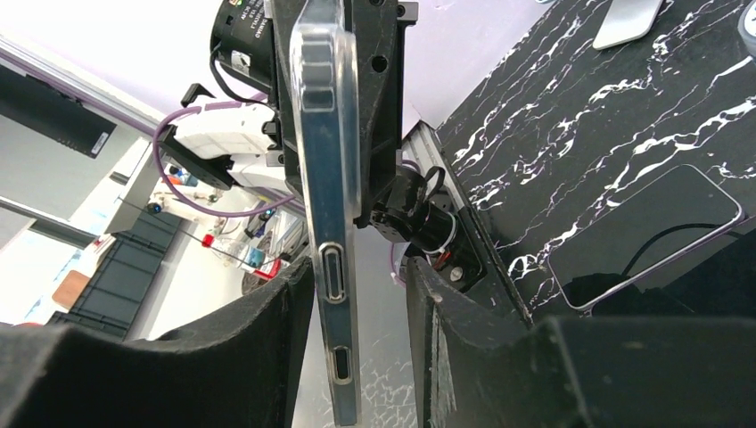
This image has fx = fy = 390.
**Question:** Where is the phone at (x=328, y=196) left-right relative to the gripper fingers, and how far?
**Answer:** Maybe 0.4 cm left.

